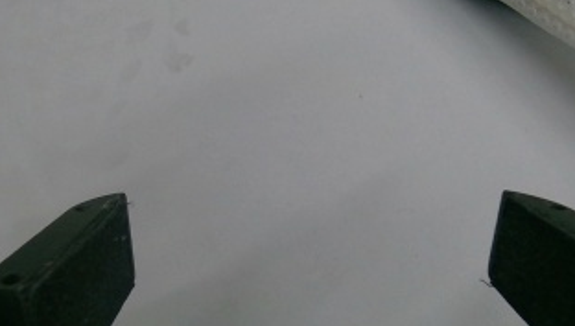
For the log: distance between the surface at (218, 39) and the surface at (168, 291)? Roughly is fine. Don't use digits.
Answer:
five inches
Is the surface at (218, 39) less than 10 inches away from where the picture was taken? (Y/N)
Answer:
Y
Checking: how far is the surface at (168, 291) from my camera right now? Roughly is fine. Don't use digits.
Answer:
five inches
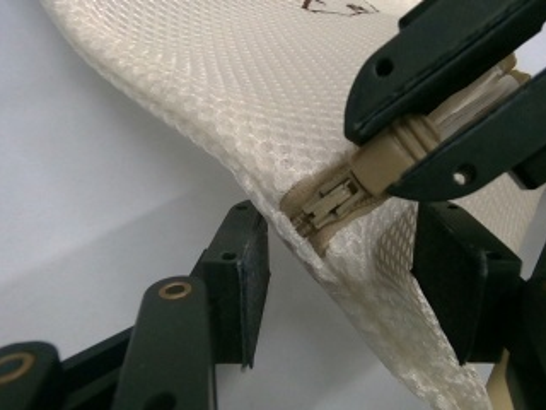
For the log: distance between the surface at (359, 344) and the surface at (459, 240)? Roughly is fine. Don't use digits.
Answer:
three inches
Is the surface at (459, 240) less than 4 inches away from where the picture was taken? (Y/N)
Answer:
Y
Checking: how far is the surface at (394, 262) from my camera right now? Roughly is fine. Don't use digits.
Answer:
three inches
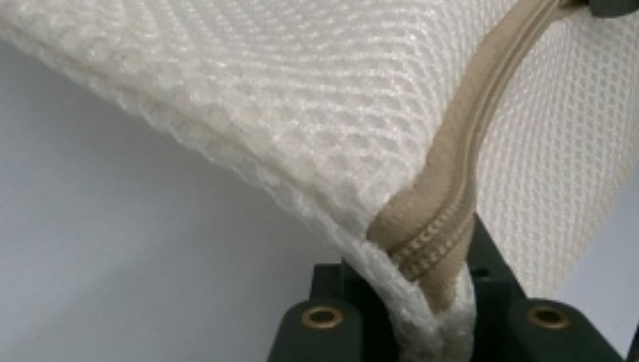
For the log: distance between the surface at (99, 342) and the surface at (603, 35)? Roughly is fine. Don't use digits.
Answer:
seven inches
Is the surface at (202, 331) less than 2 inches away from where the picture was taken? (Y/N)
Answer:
N
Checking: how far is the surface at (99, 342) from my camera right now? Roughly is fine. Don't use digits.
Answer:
four inches
